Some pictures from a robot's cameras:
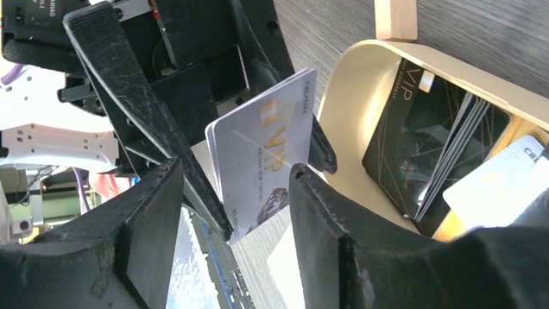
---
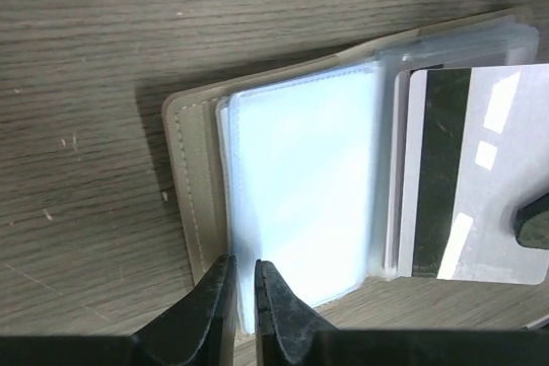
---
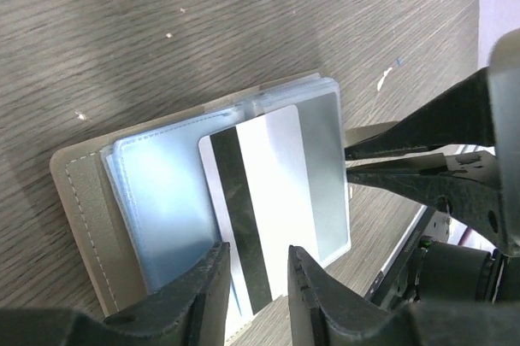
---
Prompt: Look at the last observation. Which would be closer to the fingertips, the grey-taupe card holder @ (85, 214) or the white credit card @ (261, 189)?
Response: white credit card

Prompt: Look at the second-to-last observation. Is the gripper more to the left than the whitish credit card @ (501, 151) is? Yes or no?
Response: Yes.

